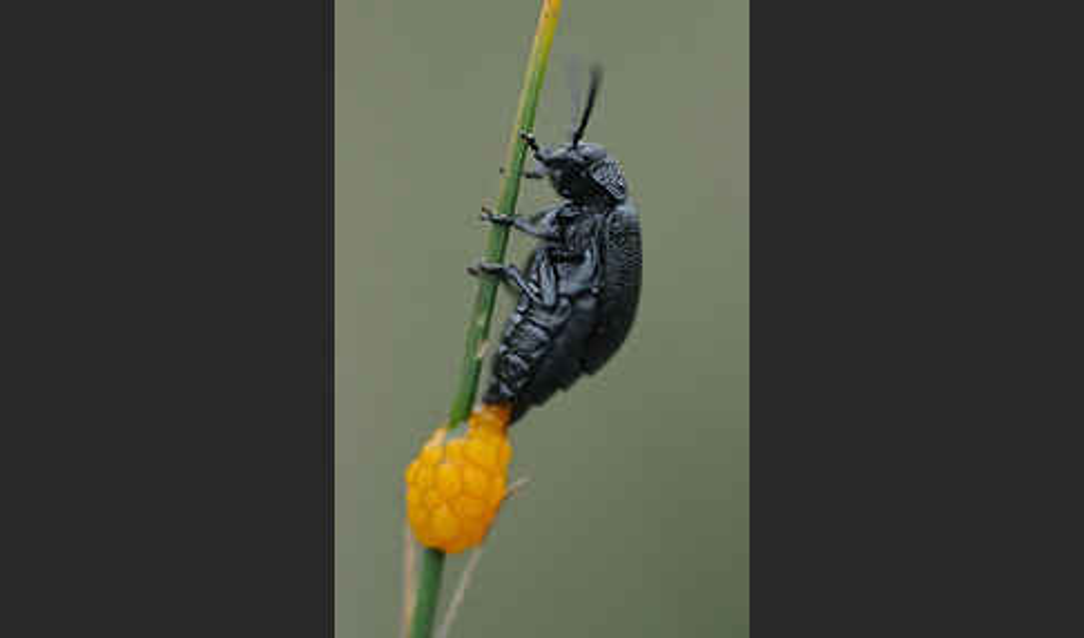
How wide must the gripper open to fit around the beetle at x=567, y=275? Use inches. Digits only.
0.2
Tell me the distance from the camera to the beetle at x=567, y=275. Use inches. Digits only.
1.5
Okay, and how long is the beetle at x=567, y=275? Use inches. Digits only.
0.4
